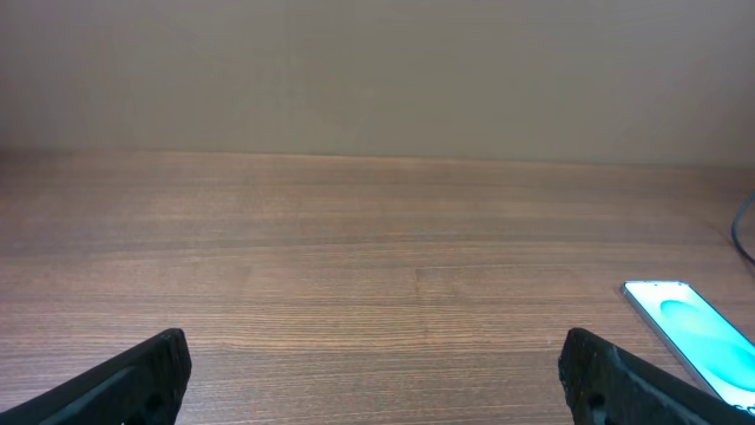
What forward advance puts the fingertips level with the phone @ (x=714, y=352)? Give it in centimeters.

16.0

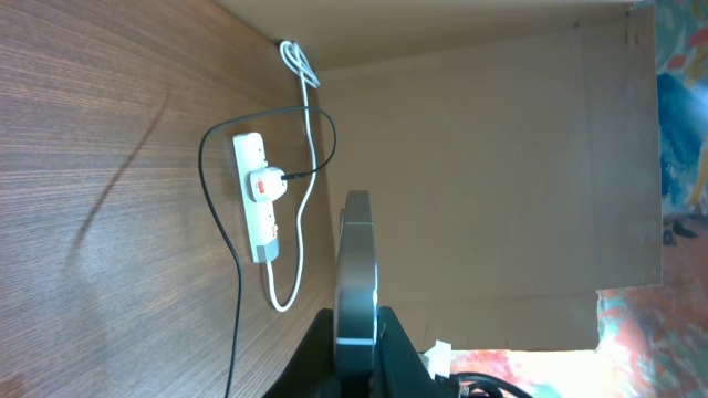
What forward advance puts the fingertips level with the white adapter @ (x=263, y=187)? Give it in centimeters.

40.5

